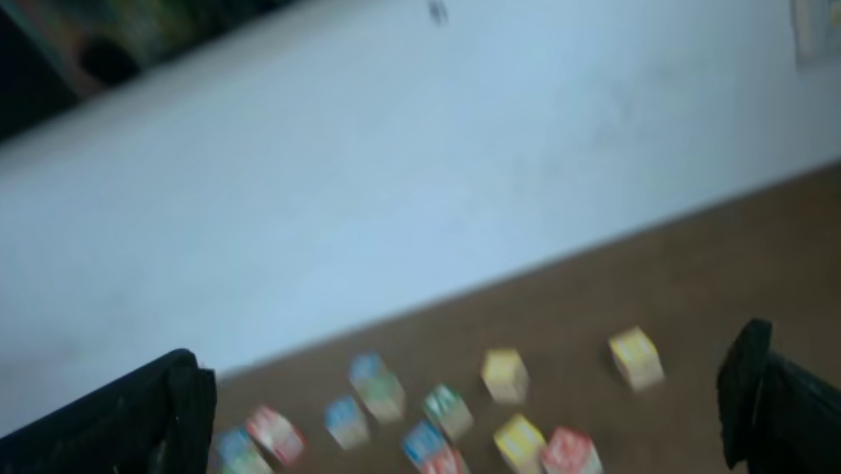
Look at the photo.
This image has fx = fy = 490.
Cropping slivers off the image's upper edge, which object is lost sooner, the block at <632, 346> or the wooden cube at <571, 443>?
the block
Would the centre of the photo get closer to the block at <632, 346> if the block at <632, 346> were nudged slightly rightward?
no
If you stood in front of the camera facing into its lens, which hand would be on the side of the block at <632, 346>: right or left?
left
